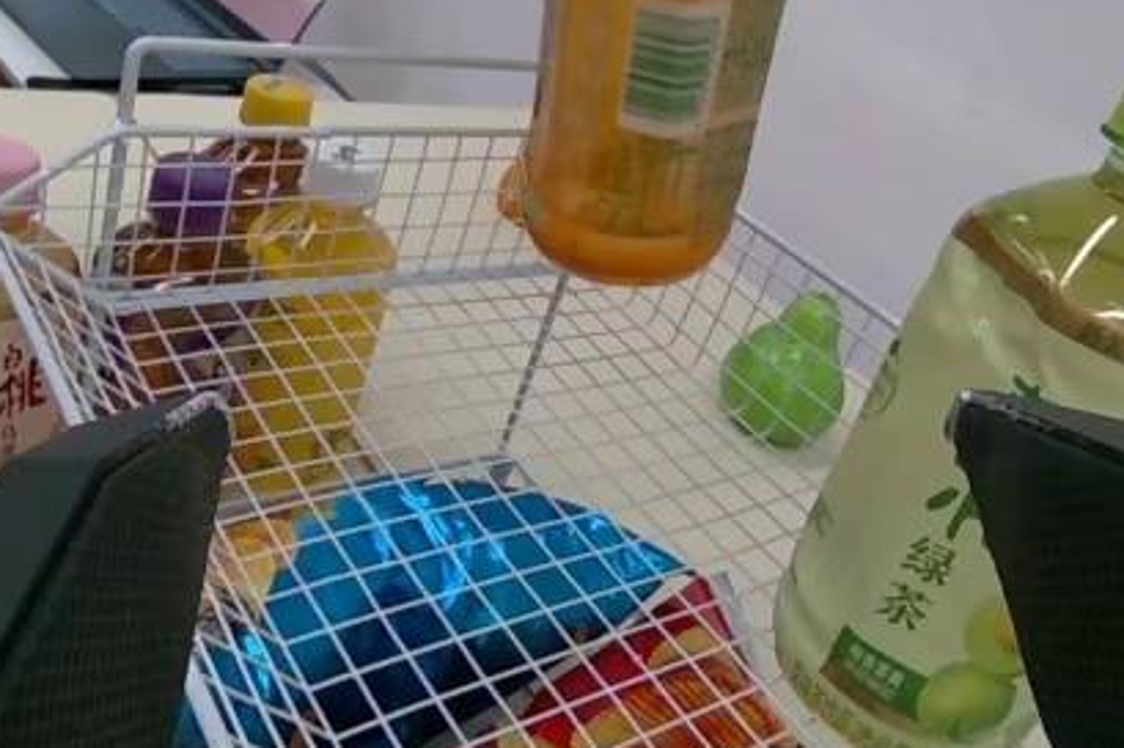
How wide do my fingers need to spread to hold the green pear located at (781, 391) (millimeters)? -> 71 millimeters or so.
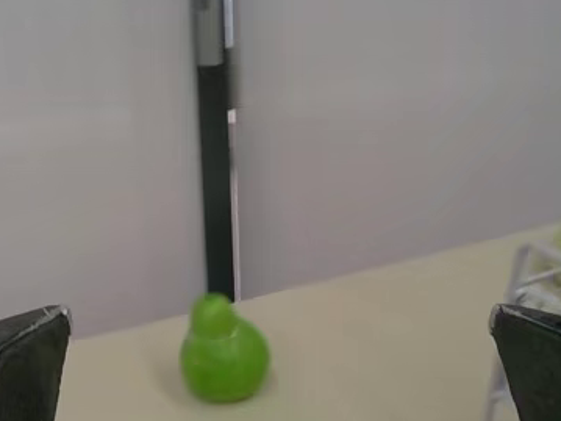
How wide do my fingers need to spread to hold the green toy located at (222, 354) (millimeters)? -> 73 millimeters or so.
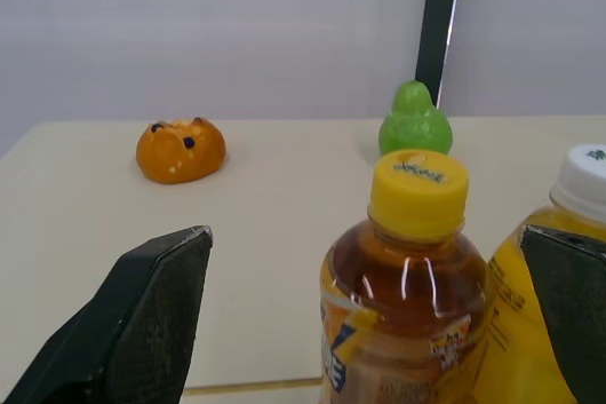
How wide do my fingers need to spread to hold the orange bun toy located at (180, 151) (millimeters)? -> 83 millimeters or so.
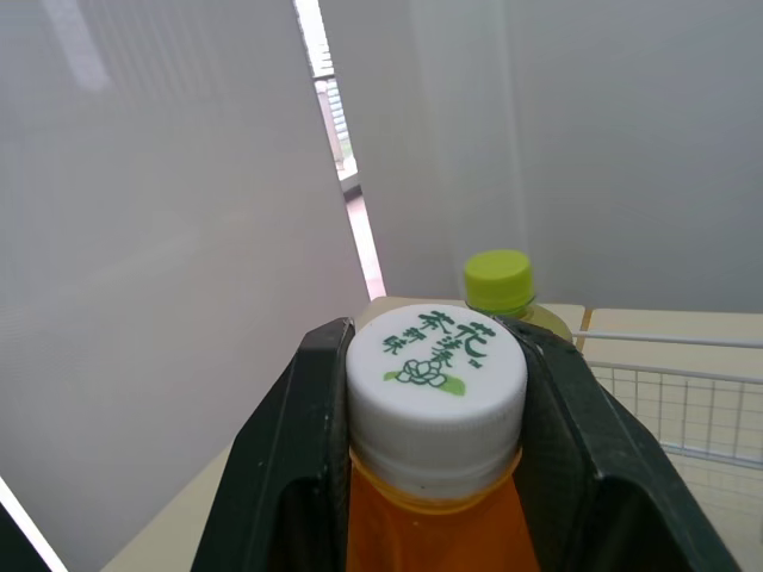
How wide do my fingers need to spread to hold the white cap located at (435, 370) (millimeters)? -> 27 millimeters or so.
